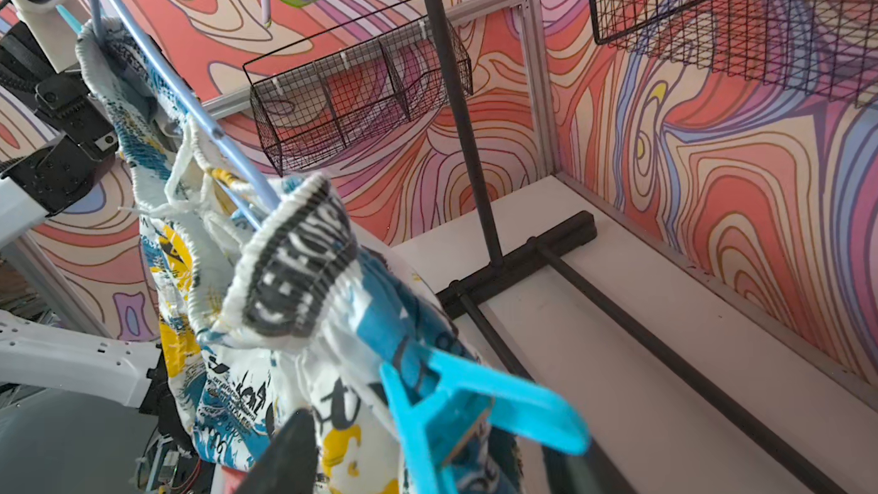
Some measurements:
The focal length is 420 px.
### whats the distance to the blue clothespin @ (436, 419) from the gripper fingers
The blue clothespin @ (436, 419) is 16 mm away.

